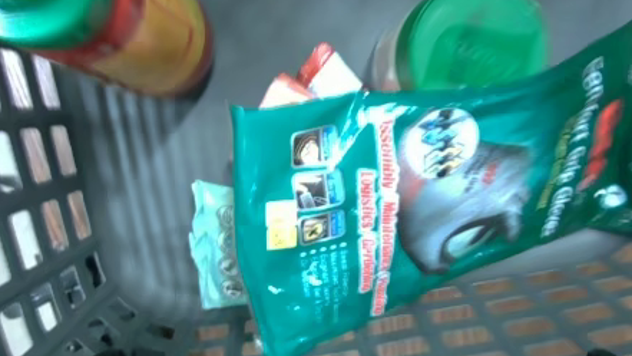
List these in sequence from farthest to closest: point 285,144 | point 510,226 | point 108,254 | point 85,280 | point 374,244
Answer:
1. point 108,254
2. point 85,280
3. point 510,226
4. point 374,244
5. point 285,144

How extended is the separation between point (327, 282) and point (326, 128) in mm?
73

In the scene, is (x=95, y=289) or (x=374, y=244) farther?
(x=95, y=289)

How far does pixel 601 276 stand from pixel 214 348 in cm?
24.4

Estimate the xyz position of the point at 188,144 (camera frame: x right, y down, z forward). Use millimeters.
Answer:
(-75, -20, 287)

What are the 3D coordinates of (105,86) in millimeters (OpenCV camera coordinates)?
(-118, -51, 279)

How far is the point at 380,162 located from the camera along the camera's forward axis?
19.2 centimetres

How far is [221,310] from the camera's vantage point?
29.2 cm

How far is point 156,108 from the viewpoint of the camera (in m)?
0.283

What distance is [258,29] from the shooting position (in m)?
0.279

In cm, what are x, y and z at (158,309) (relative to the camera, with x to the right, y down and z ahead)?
(-9.8, 8.2, 29.6)

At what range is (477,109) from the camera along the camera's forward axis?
0.195 metres

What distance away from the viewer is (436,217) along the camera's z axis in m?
0.212

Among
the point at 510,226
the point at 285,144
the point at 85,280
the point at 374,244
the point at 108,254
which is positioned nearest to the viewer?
the point at 285,144

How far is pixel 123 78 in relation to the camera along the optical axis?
186mm

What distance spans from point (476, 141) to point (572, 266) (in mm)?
163

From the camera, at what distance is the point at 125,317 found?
0.275 metres

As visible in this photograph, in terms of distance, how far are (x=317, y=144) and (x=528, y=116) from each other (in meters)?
0.101

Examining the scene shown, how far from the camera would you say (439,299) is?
0.278m

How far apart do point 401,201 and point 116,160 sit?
0.577ft

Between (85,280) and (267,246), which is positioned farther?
(85,280)

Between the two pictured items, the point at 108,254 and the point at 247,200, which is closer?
the point at 247,200

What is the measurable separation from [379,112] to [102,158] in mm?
179
